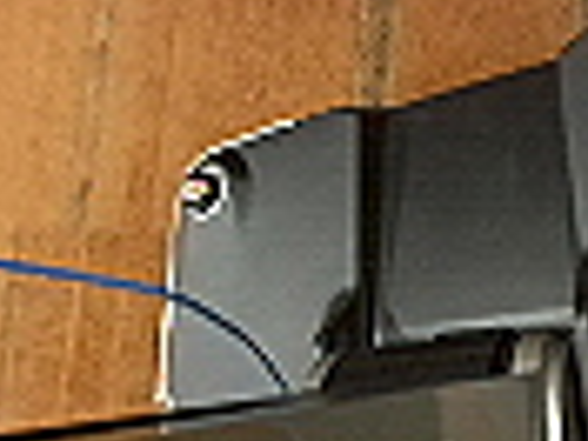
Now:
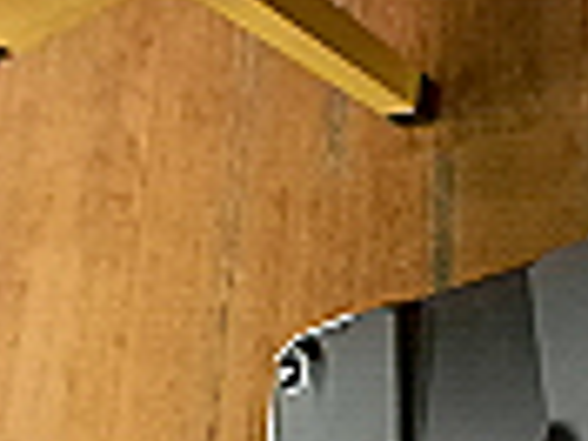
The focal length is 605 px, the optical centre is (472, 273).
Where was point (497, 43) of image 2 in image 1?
out of view
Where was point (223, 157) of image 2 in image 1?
out of view
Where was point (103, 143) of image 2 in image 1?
out of view
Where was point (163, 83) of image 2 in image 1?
out of view
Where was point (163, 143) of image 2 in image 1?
out of view
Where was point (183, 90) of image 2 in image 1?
out of view
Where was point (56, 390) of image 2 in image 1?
out of view
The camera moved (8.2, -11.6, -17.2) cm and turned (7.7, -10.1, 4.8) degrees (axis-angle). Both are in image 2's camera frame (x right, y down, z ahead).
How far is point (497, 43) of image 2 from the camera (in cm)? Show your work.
Match in image 1: out of view, so can't triangulate
Depth ≈ 106.0 cm
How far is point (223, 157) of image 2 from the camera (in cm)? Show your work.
Match in image 1: out of view, so can't triangulate
Depth ≈ 147.9 cm
